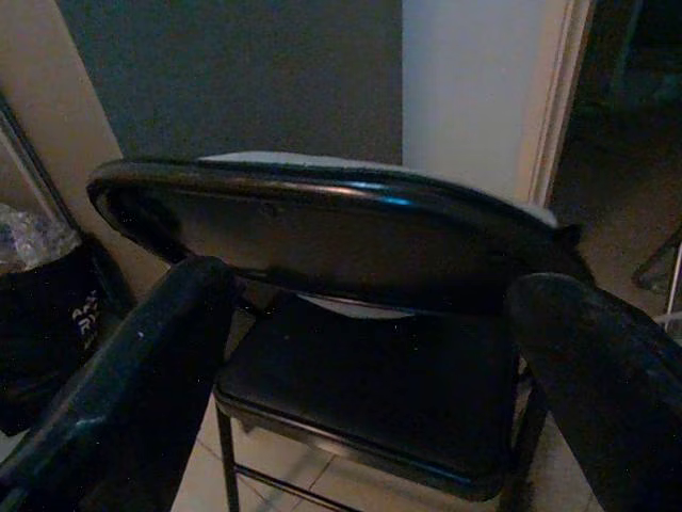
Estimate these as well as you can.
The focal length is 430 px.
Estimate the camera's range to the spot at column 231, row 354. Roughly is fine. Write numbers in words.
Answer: Five hundred ninety-seven millimetres
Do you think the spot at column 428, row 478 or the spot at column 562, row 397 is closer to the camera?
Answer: The spot at column 562, row 397
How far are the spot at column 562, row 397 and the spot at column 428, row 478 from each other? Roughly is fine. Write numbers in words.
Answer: Four hundred twenty-eight millimetres
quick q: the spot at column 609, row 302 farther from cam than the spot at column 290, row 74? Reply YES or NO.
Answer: NO
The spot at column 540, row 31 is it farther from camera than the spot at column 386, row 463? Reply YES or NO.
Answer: YES
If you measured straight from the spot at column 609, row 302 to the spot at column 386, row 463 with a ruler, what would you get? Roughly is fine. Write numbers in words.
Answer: Four hundred forty-eight millimetres
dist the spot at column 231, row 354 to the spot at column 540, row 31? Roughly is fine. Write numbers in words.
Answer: Seven hundred two millimetres
